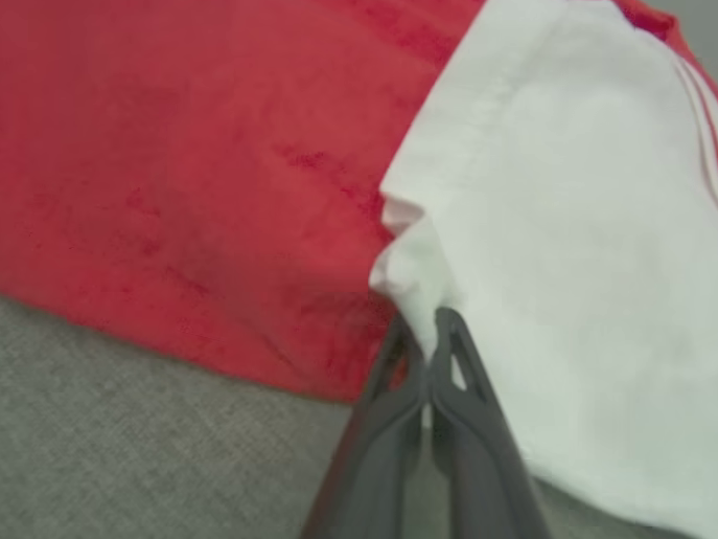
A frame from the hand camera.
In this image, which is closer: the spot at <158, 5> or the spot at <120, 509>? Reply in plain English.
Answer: In the depth comparison of the spot at <158, 5> and the spot at <120, 509>, the closer one is the spot at <120, 509>.
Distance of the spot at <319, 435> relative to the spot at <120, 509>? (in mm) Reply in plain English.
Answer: The vector from the spot at <120, 509> to the spot at <319, 435> has a length of 40 millimetres.
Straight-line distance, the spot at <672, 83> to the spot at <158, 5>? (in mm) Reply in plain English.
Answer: The real-world distance between the spot at <672, 83> and the spot at <158, 5> is approximately 130 millimetres.
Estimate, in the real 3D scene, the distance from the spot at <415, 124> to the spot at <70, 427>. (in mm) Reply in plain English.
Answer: The straight-line distance between the spot at <415, 124> and the spot at <70, 427> is 98 millimetres.
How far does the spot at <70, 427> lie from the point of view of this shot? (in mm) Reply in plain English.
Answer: The camera is separated from the spot at <70, 427> by 112 millimetres.
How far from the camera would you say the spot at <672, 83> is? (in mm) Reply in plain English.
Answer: From the viewpoint of this photo, the spot at <672, 83> is 125 millimetres away.
